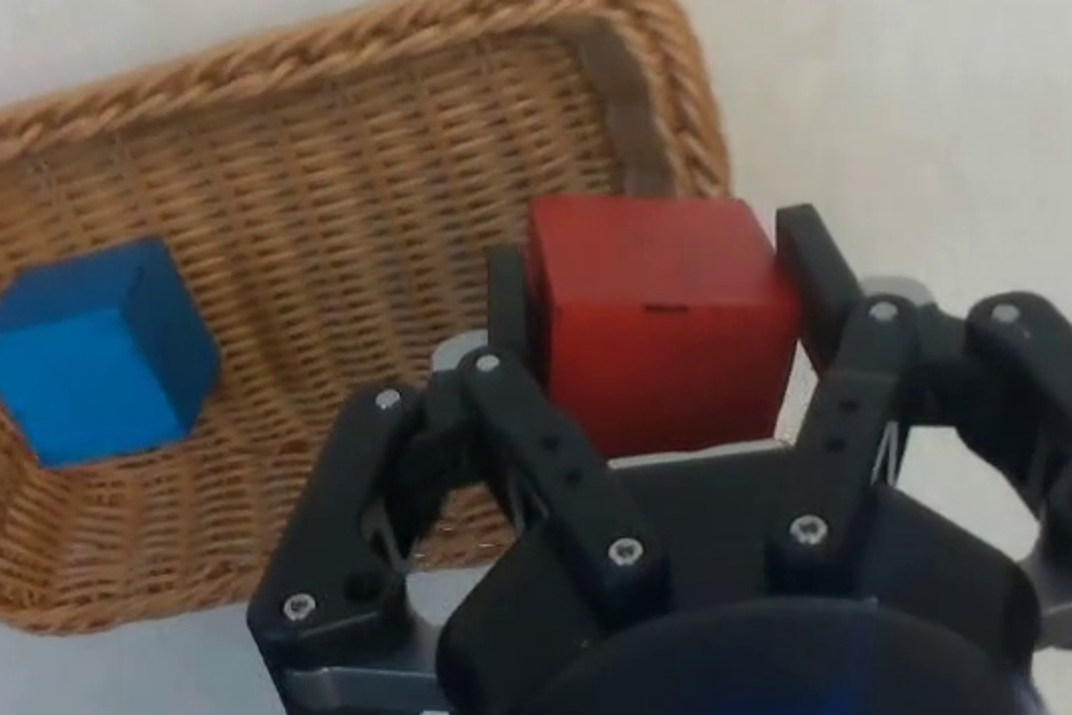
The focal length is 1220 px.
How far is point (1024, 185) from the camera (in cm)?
39.5
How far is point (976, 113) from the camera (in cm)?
38.2
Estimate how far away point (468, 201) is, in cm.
38.9
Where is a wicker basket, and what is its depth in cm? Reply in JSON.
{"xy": [330, 169], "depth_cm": 38.5}
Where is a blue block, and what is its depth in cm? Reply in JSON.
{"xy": [97, 352], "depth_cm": 36.4}
